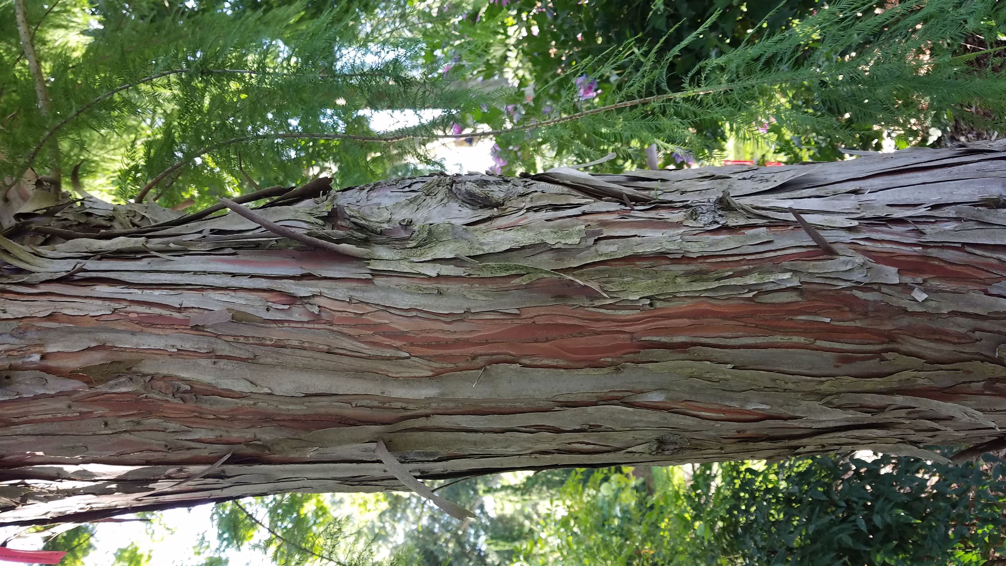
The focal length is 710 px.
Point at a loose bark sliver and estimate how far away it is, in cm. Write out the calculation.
Pixel: (294, 233)
Opposite edges: (217, 199), (366, 257)
Apparent size = √((366 − 217)² + (257 − 199)²) = 160 px
Physical size ≈ 16.0 cm
Depth = focal length × physical size / apparent size = 710 × 16.0 / 160 = 71.0 cm
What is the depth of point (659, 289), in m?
0.67
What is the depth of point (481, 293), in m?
0.69
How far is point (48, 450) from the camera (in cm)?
71.1
